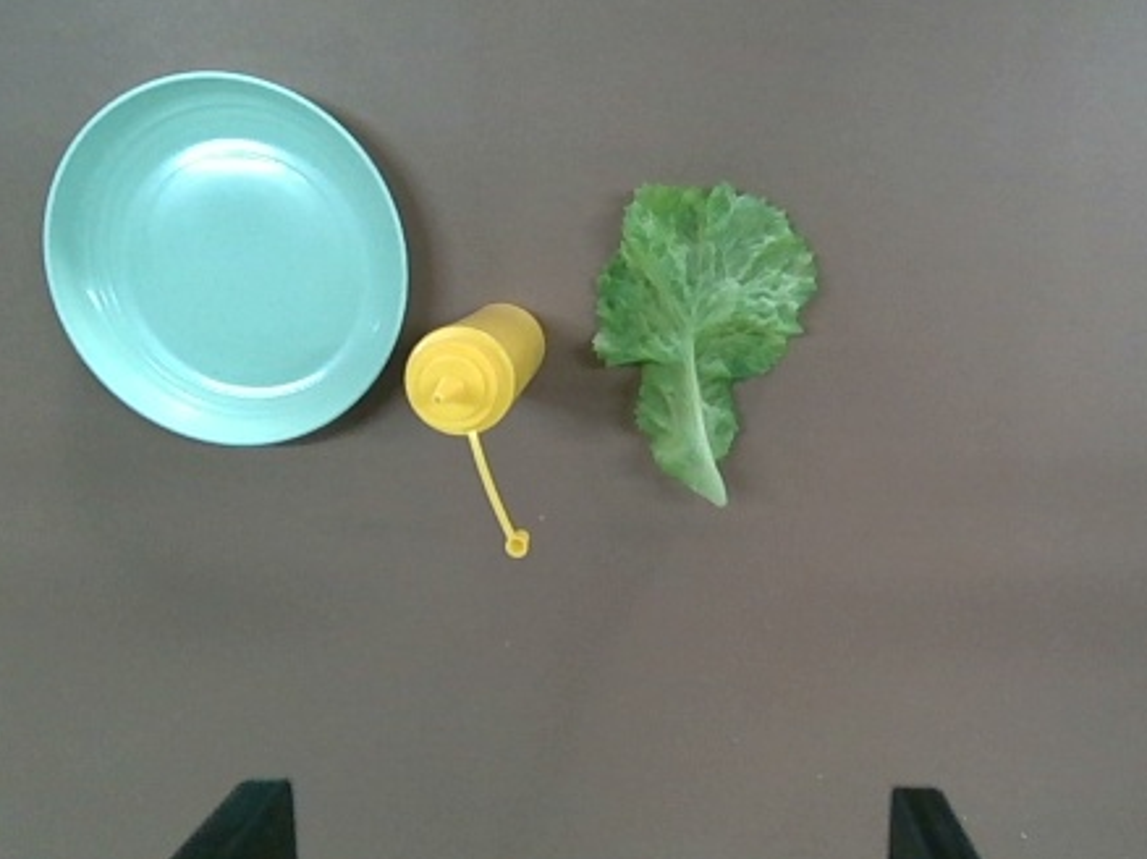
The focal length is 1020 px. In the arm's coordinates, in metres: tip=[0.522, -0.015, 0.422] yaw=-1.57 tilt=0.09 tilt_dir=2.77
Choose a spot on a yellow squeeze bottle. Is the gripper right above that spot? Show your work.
Yellow squeeze bottle: pixel (472, 365)
Spot straight below the gripper: (665, 405)
Offset right in the picture ≈ -0.077 m
Offset up in the picture ≈ 0.039 m
Picture right, in the arm's axes = (cos(yaw), sin(yaw)) = (cos(-1.57), sin(-1.57)) = (0.001, -1.000)
Picture up, in the arm's axes = (-sin(yaw), cos(yaw)) = (1.000, 0.001)
Move = offset right × picture right + offset up × picture up = -0.077 × (0.001, -1.000) + 0.039 × (1.000, 0.001) = (0.039, 0.077) m
Target = tip + move = (0.522, -0.015) + (0.039, 0.077) = (0.561, 0.062) m
Distance to move = √(0.039² + 0.077²) = 0.086 m
Lined up (within 0.02 m)? 0.086 ≥ 0.02, so no
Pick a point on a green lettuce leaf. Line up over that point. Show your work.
Green lettuce leaf: pixel (705, 286)
Spot straight below the gripper: (665, 405)
Offset right in the picture ≈ 0.022 m
Offset up in the picture ≈ 0.064 m
Picture right, in the arm's axes = (cos(yaw), sin(yaw)) = (cos(-1.57), sin(-1.57)) = (0.001, -1.000)
Picture up, in the arm's axes = (-sin(yaw), cos(yaw)) = (1.000, 0.001)
Move = offset right × picture right + offset up × picture up = 0.022 × (0.001, -1.000) + 0.064 × (1.000, 0.001) = (0.064, -0.022) m
Target = tip + move = (0.522, -0.015) + (0.064, -0.022) = (0.586, -0.037) m
Distance to move = √(0.064² + (-0.022)²) = 0.068 m
Lined up to begin with (within 0.02 m)? 0.068 ≥ 0.02, so no
